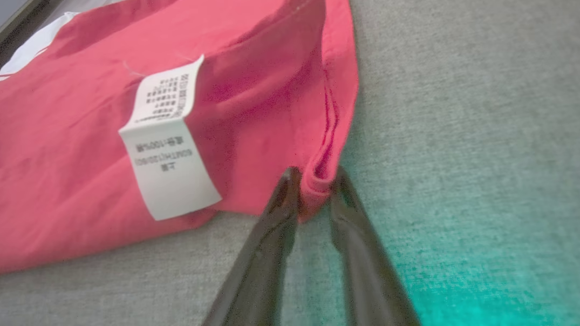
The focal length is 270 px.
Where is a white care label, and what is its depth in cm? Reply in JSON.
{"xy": [174, 183], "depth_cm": 9.3}
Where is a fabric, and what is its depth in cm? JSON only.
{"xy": [54, 205], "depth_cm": 12.5}
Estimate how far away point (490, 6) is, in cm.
12.0
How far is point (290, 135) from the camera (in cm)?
11.2
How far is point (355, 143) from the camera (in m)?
0.106
